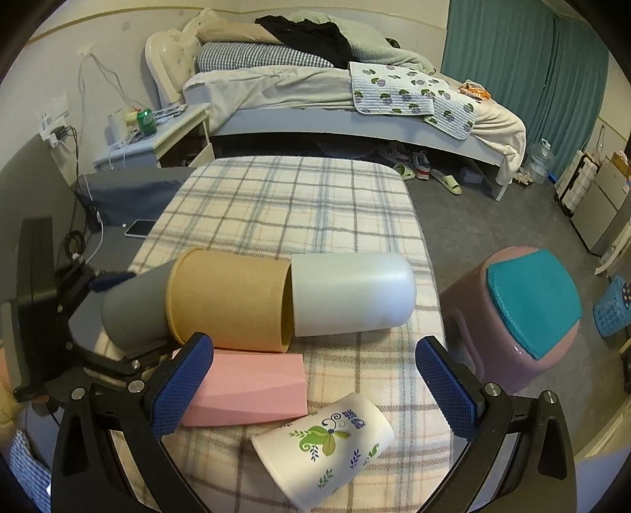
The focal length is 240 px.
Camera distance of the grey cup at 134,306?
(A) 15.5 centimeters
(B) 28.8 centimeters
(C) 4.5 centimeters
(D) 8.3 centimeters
A
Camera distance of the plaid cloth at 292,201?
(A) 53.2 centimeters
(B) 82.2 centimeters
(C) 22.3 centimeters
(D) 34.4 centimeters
D
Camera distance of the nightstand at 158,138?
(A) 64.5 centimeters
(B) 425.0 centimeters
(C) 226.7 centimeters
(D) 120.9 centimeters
A
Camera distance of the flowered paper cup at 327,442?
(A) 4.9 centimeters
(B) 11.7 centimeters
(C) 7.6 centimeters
B
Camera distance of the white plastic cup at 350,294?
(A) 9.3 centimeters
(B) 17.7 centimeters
B
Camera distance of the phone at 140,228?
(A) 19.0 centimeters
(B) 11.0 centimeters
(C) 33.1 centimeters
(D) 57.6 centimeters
D
